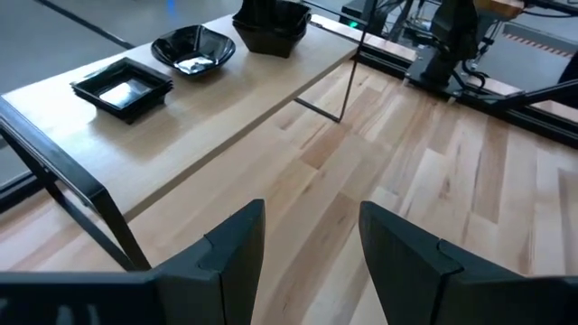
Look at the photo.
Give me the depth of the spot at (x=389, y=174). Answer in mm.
The spot at (x=389, y=174) sits about 476mm away.
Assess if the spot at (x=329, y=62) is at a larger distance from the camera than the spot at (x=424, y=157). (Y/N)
N
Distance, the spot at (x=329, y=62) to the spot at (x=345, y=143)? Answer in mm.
Roughly 161mm in a straight line.
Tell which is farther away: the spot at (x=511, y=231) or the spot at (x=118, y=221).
It would be the spot at (x=511, y=231).
